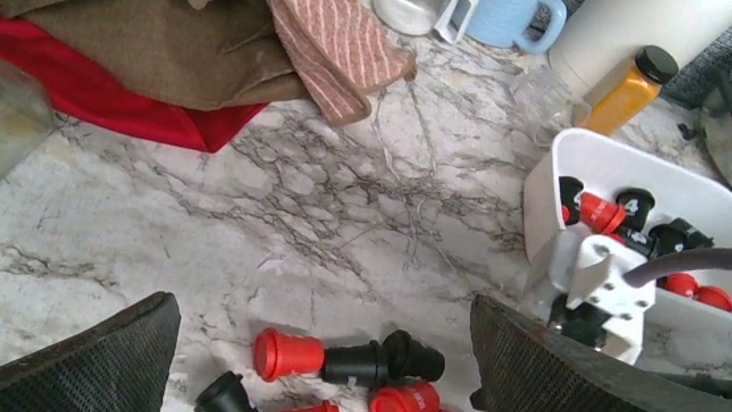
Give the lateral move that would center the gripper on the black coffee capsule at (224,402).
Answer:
Left by 2.2 inches
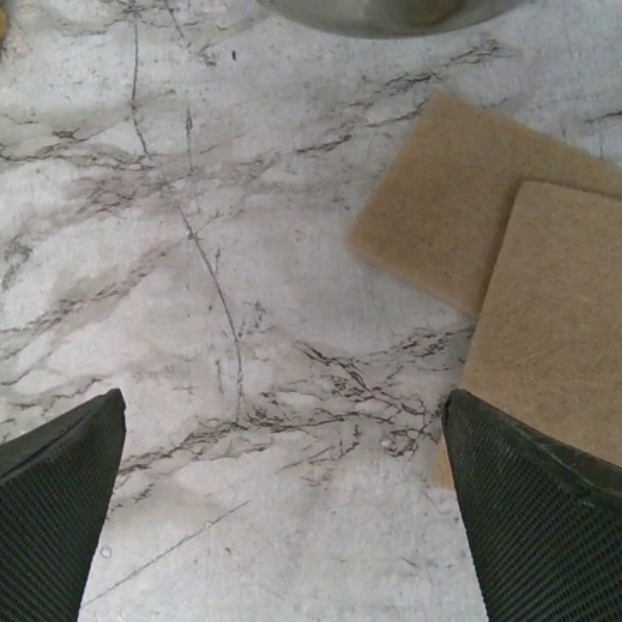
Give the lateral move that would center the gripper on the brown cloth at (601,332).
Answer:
Right by 5.6 inches
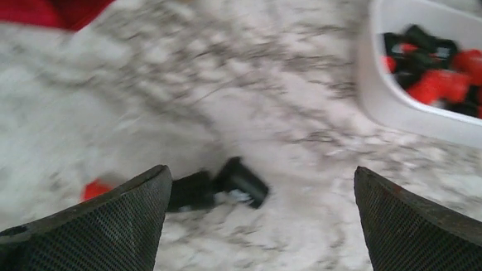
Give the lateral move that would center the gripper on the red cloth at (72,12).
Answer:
Left by 7.0 inches
